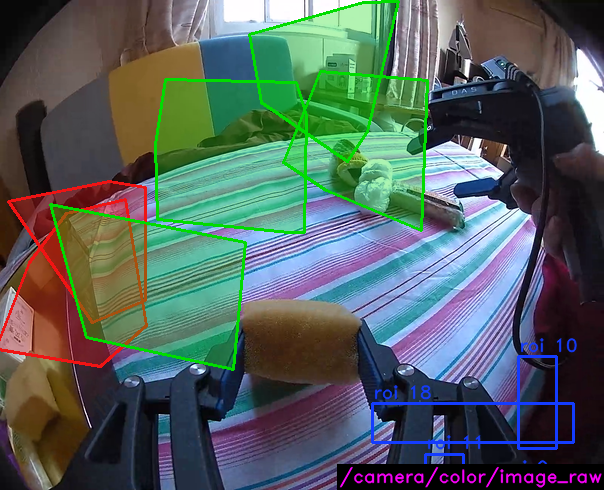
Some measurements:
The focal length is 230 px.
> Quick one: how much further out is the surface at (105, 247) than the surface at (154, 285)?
4.0 centimeters.
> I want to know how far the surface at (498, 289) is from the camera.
17.1 centimeters.
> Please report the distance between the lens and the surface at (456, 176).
35.5 centimeters.
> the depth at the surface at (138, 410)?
4.9 centimeters.
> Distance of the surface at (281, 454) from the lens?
9.5 centimeters.
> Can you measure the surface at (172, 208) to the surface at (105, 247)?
10.5 centimeters.
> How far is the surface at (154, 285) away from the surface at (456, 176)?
50.7 centimeters.
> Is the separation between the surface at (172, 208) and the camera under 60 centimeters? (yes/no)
Yes.
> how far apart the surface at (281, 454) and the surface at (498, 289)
23.7 centimeters.
